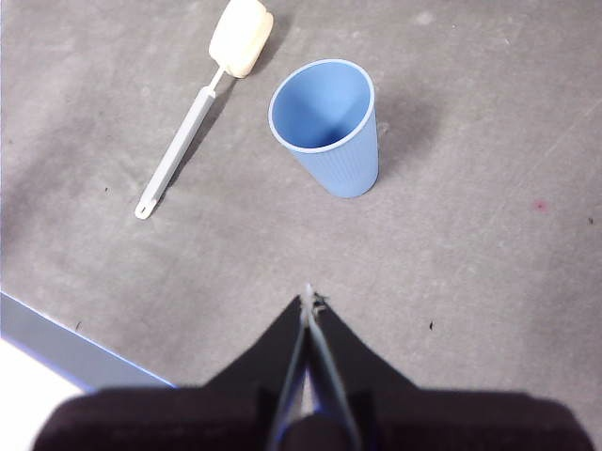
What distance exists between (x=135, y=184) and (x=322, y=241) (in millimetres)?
238

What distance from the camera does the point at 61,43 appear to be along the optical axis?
634mm

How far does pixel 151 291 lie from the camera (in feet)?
1.40

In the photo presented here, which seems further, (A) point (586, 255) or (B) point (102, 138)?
(B) point (102, 138)

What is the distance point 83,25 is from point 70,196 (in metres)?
0.30

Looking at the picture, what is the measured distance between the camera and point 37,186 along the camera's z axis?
21.00 inches

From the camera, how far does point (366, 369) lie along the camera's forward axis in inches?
3.41

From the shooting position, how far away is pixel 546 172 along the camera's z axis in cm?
35.6

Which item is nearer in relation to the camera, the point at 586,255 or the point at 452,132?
the point at 586,255

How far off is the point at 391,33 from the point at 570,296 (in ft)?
1.04

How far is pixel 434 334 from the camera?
33.5cm

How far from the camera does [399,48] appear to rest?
17.75 inches

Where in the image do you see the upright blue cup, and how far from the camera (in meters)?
(330, 127), 0.394 meters

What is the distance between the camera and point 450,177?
380mm

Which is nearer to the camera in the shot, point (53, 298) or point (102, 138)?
point (53, 298)

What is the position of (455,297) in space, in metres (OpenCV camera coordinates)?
(0.118, 0.059, 0.340)

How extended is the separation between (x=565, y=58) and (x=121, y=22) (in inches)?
22.31

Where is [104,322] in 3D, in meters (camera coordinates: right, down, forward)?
(-0.204, 0.099, 0.428)
